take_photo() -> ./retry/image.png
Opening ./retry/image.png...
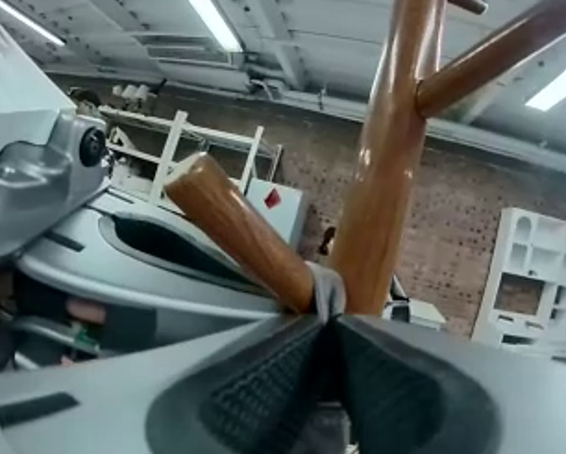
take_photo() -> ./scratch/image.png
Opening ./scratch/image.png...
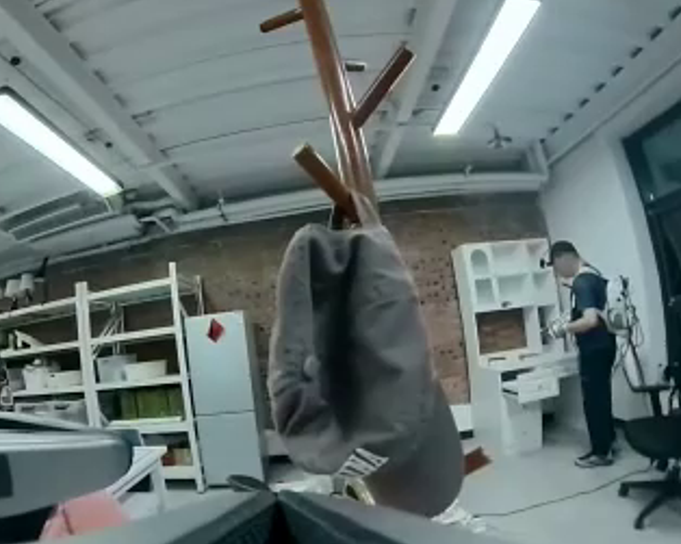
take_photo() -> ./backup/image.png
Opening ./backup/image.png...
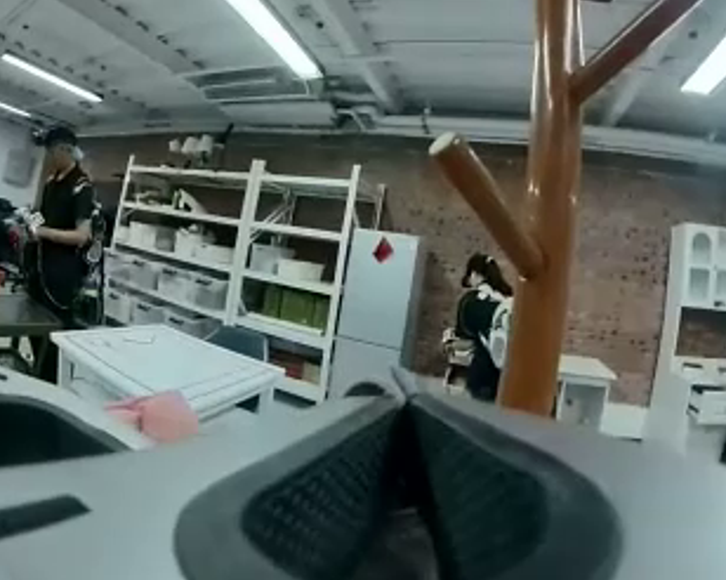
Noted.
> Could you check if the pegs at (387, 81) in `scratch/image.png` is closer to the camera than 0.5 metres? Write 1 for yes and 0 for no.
1
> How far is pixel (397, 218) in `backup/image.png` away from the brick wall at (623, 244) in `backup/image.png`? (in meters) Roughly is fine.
About 1.9 metres
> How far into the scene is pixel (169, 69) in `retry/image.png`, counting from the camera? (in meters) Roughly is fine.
About 3.0 metres
